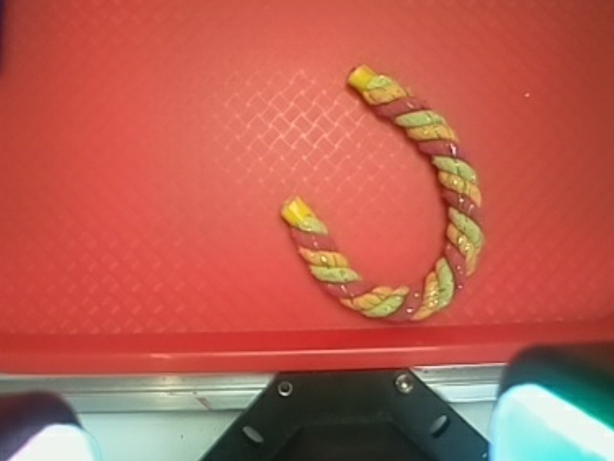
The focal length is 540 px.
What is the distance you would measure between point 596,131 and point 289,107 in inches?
6.63

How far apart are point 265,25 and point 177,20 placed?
47 mm

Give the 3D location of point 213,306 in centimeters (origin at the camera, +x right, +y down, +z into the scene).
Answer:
(-4.8, 3.9, 27.4)

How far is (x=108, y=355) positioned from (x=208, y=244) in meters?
0.073

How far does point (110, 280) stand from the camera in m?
0.274

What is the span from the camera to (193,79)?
0.283 m

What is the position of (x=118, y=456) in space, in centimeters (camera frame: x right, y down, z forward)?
(-9.9, 11.9, 27.6)

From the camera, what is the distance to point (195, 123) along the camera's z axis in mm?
281

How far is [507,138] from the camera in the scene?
288mm

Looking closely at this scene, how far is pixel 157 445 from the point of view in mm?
277

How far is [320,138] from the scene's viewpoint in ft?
0.926

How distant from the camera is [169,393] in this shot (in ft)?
0.911

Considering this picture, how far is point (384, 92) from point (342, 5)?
5.6 centimetres

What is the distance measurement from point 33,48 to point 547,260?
297mm

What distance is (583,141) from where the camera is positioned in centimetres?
29.0

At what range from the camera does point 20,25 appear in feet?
0.930

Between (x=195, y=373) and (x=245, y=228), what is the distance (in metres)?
0.080

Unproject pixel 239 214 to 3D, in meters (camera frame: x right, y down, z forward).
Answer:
(-0.035, -0.008, 0.278)
